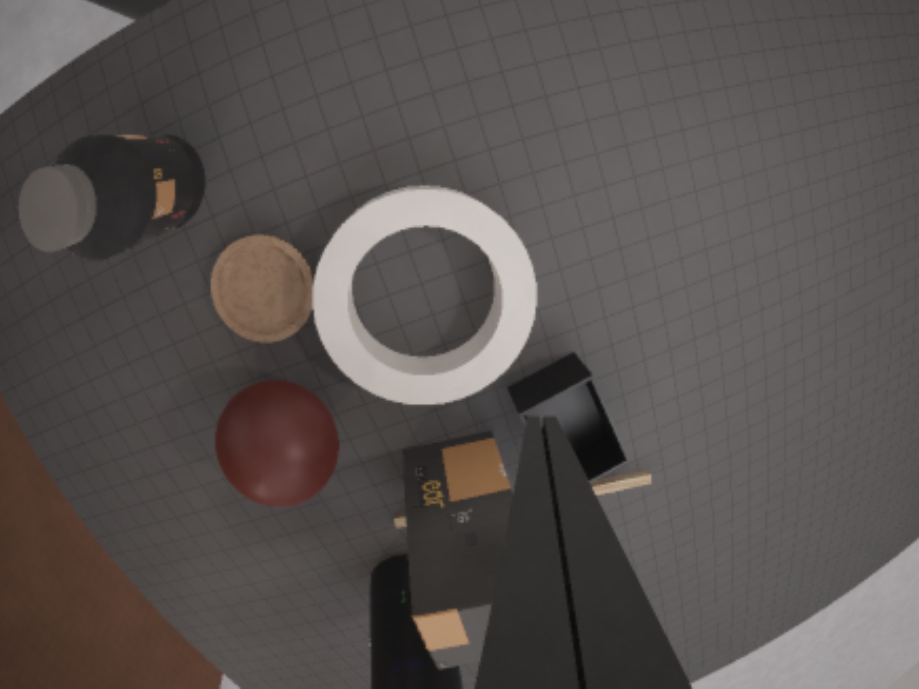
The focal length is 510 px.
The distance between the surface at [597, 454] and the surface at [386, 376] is 14 centimeters.
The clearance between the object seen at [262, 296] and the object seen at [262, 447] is 2 centimeters.
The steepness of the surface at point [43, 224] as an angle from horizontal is 0°.
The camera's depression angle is 67°.
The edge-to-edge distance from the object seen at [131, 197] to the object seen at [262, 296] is 3 centimeters.
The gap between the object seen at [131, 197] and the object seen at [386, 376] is 7 centimeters.
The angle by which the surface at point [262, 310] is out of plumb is 89°.
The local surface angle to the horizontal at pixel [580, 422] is 0°.
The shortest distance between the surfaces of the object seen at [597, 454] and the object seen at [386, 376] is 2 centimeters.
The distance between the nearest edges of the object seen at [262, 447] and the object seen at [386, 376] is 2 centimeters.
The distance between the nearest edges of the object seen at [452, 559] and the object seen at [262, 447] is 4 centimeters.
